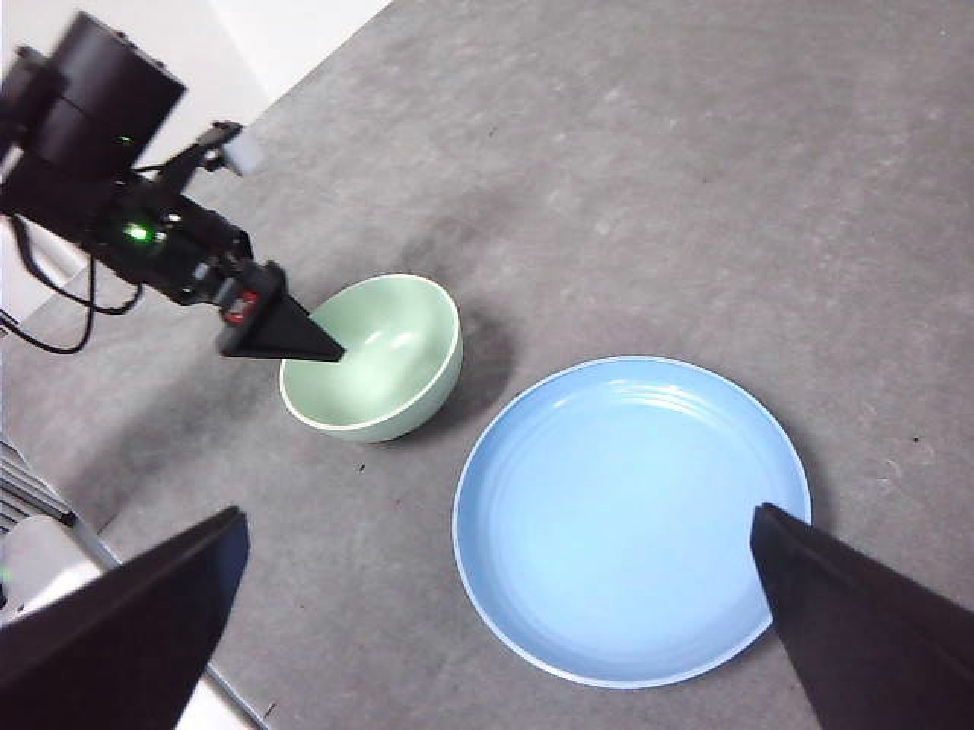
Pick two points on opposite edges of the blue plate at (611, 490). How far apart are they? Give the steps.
Real size ≈ 19.7 cm
Edge pixels: (564, 678), (687, 363)
Size in pixels = √((687 − 564)² + (678 − 363)²) = 338 px
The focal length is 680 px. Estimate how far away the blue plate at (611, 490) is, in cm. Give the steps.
Depth = focal length × real size / size in pixels = 680 × 19.7 / 338 = 39.6 cm
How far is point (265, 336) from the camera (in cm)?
45.3
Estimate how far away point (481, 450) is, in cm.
43.6
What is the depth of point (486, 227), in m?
0.605
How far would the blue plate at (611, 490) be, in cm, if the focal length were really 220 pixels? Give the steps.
Depth = focal length × real size / size in pixels = 220 × 19.7 / 338 = 12.8 cm
